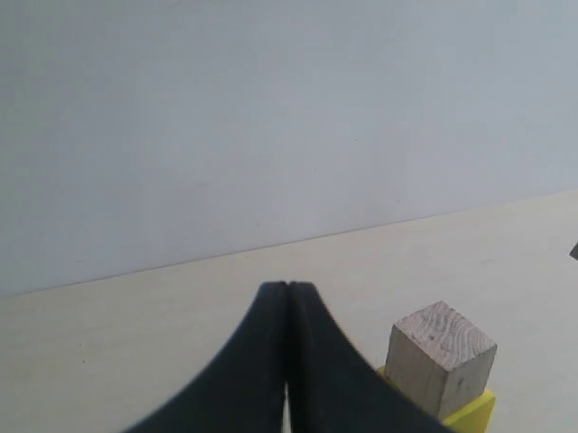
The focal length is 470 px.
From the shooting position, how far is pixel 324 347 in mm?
86

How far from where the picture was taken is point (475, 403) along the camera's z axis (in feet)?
1.105

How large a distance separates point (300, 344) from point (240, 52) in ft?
1.783

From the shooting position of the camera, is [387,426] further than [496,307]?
No

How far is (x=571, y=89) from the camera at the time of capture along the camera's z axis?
2.643 ft

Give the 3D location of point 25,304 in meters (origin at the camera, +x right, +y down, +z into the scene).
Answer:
(-0.340, 0.112, 0.615)

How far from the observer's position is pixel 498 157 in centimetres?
82.3

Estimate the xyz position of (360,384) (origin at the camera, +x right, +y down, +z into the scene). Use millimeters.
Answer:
(11, 26, 74)

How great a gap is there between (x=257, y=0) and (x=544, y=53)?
0.485m

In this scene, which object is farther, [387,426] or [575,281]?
[575,281]

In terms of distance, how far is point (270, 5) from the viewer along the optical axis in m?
0.562

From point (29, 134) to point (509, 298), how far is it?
2.108 ft

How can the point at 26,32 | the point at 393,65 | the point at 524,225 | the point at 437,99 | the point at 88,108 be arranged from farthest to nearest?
the point at 524,225 → the point at 437,99 → the point at 393,65 → the point at 88,108 → the point at 26,32

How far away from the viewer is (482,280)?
681 mm

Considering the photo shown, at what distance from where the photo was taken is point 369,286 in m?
0.662

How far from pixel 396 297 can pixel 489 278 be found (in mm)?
150

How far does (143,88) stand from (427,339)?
0.430 metres

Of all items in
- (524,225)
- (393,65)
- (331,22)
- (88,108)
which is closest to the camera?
(88,108)

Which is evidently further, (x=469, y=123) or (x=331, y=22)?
(x=469, y=123)

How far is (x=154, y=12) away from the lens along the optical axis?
0.523 meters

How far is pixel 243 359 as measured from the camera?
81 millimetres

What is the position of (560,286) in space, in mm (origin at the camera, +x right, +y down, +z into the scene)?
(381, 98, 674)

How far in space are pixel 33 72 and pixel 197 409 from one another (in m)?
0.552
